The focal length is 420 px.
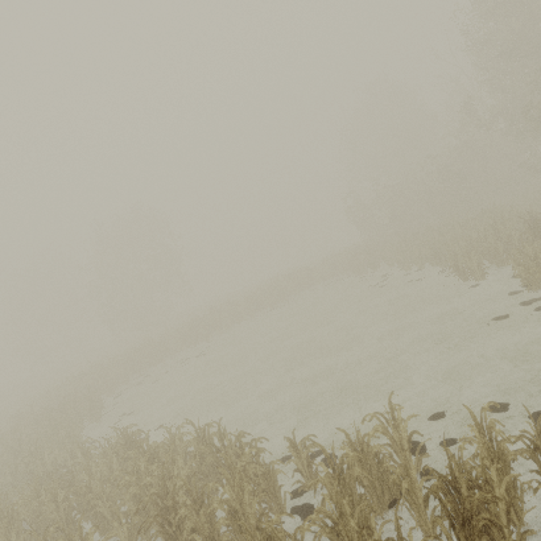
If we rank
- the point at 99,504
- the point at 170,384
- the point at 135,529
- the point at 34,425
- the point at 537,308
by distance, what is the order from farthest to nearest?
1. the point at 170,384
2. the point at 34,425
3. the point at 537,308
4. the point at 99,504
5. the point at 135,529

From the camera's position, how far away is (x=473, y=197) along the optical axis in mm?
31735

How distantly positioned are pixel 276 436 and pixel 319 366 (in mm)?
4879

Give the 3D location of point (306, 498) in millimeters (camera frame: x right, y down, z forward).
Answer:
(843, 4931, 9582)

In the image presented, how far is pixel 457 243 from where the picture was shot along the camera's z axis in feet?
64.3

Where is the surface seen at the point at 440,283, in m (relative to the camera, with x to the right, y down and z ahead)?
(8.70, 0.62, 20.91)

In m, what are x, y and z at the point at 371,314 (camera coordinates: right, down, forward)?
(5.22, 2.21, 21.36)

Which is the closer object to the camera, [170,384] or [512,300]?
[512,300]

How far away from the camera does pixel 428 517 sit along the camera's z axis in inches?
272

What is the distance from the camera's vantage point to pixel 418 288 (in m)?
21.9

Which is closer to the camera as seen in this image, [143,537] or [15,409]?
[143,537]

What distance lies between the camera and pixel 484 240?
1786 centimetres

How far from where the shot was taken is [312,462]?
9.06m

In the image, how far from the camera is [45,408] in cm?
2542

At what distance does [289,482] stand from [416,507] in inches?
172

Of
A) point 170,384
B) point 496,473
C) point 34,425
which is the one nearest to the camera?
point 496,473

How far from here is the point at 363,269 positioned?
99.0 ft

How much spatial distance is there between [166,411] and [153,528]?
436 inches

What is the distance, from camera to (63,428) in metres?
18.3

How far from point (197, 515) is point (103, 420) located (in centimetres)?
1805

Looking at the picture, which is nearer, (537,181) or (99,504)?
(99,504)
